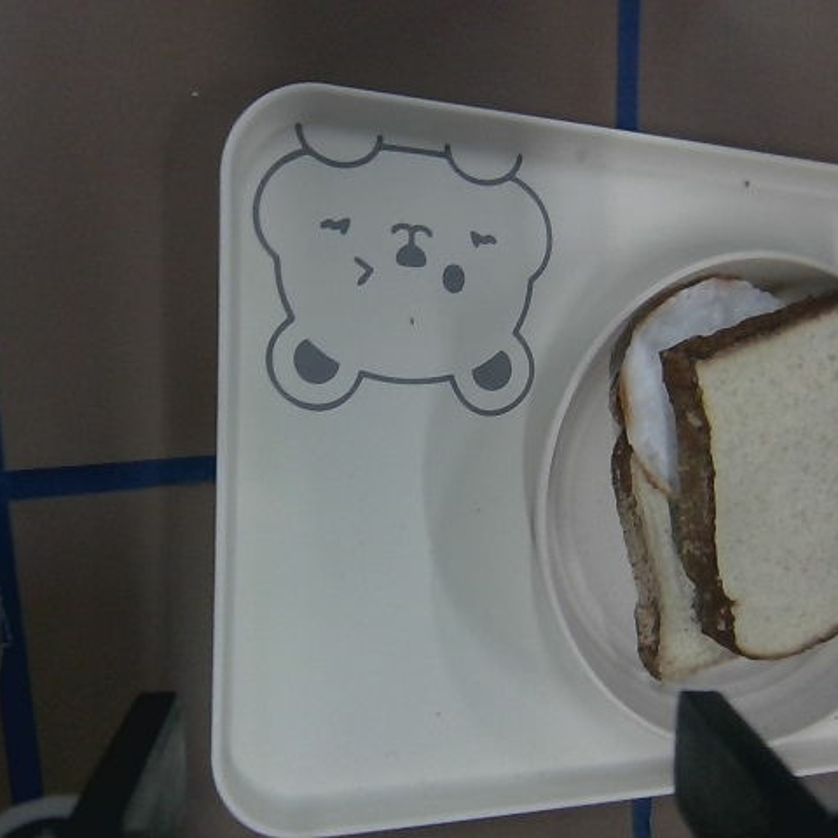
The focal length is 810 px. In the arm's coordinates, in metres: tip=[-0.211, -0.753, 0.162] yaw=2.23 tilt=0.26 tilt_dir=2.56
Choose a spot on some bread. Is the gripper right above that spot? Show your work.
Bread: pixel (786, 397)
Where the gripper would land: (306, 575)
Gap right in the image ≈ 0.170 m
Gap up in the image ≈ 0.059 m
Image right, in the arm's axes = (cos(yaw), sin(yaw)) = (cos(2.23), sin(2.23)) = (-0.612, 0.790)
Image up, in the arm's axes = (-sin(yaw), cos(yaw)) = (-0.790, -0.612)
Move = gap right × image right + gap up × image up = 0.170 × (-0.612, 0.790) + 0.059 × (-0.790, -0.612) = (-0.151, 0.098) m
Goal = tip + move = (-0.211, -0.753) + (-0.151, 0.098) = (-0.362, -0.655) m
Length of the move = √((-0.151)² + 0.098²) = 0.180 m
Lined up (within 0.02 m)? 0.180 ≥ 0.02, so no
